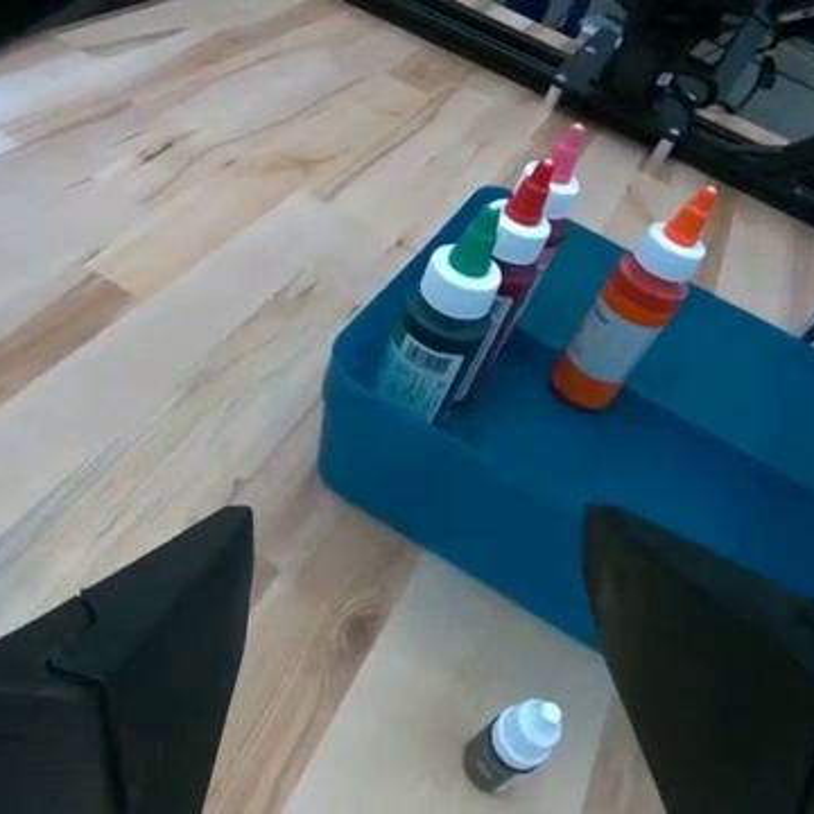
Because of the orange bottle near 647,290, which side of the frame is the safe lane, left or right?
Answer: Left.
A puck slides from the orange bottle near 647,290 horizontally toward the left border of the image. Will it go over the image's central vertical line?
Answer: Yes.
